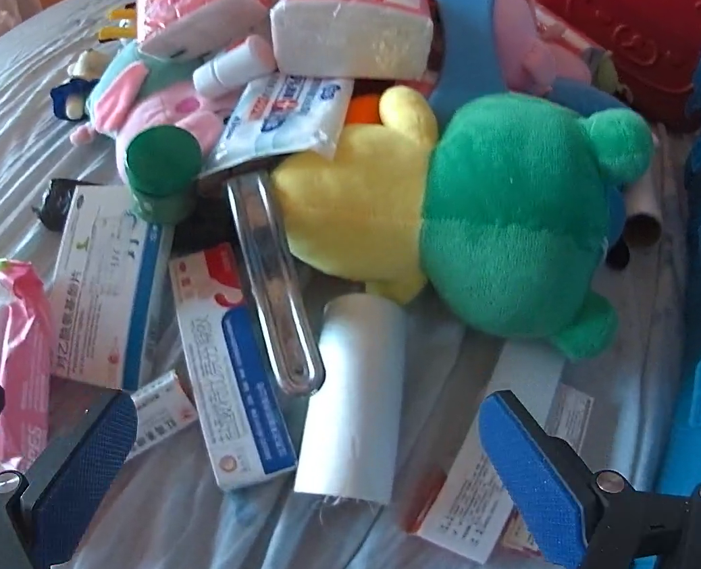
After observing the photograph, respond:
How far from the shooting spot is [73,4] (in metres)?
0.505

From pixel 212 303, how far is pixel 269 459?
8.7 centimetres

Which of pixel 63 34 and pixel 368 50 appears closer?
pixel 368 50

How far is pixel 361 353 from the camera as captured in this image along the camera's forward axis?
186mm

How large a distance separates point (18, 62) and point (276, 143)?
0.553 metres

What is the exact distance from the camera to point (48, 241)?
9.70 inches

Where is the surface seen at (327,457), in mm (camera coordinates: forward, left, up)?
(165, 9, -73)

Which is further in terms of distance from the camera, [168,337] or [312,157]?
[168,337]

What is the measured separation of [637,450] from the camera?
201mm

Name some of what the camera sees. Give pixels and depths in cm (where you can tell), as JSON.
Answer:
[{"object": "red toy case", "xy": [628, 7]}, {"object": "white paper roll", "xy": [358, 398], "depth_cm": 17.6}]

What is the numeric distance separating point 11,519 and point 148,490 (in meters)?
0.147

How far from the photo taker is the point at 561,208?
158 millimetres

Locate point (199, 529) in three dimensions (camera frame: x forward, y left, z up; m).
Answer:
(0.169, 0.071, -0.121)

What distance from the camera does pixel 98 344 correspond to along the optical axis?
0.195m

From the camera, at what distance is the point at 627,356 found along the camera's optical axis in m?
0.239

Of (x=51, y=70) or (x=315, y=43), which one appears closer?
(x=315, y=43)

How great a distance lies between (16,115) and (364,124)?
1.337 feet

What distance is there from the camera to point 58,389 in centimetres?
19.3
